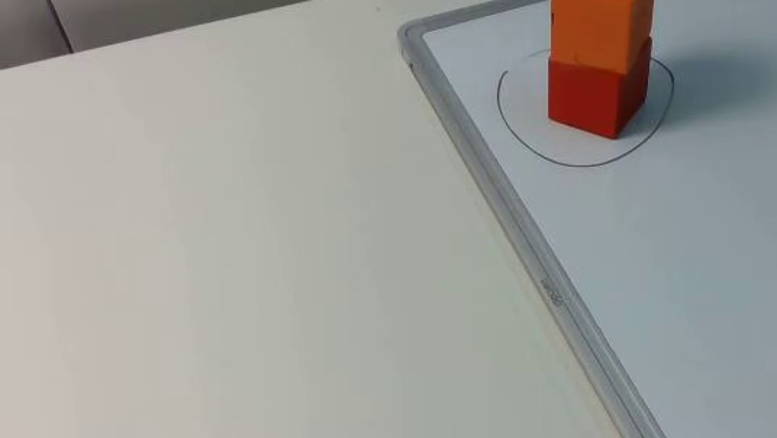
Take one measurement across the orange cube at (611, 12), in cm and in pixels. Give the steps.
True size ≈ 6.2 cm
Edges: (551, 2), (651, 19)
Apparent size = √((651 - 551)² + (19 - 2)²) = 101 px
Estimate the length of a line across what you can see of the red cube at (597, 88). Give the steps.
True size ≈ 6.4 cm
Edges: (548, 88), (645, 88)
Apparent size = 645 - 548 = 97 px
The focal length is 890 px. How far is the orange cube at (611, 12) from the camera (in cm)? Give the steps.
Depth = focal length · true size / apparent size = 890 · 6.2 / 101 = 54.6 cm
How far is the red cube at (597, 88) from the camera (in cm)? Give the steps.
Depth = focal length · true size / apparent size = 890 · 6.4 / 97 = 58.7 cm
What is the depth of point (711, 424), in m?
0.44
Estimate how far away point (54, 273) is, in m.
0.54
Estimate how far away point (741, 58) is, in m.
0.64
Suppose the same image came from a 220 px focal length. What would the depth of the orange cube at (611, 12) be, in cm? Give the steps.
Depth = focal length · true size / apparent size = 220 · 6.2 / 101 = 13.5 cm
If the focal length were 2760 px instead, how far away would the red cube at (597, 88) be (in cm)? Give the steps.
Depth = focal length · true size / apparent size = 2760 · 6.4 / 97 = 182.1 cm
